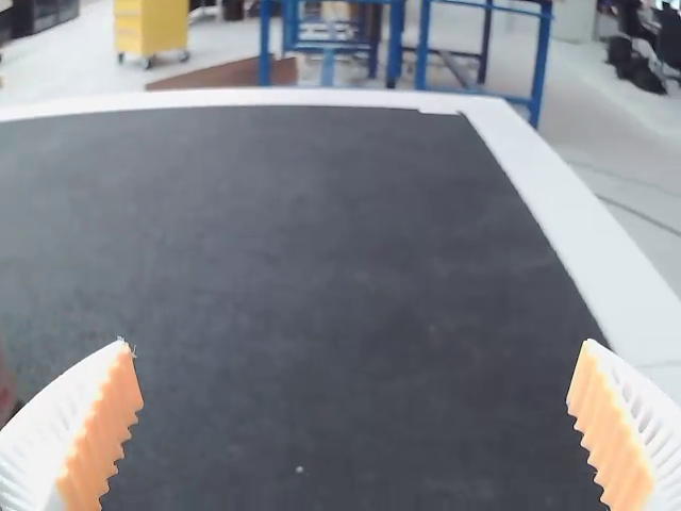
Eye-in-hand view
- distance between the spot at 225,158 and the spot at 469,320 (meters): 0.419
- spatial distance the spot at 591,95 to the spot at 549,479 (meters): 5.706
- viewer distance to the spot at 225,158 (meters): 0.731
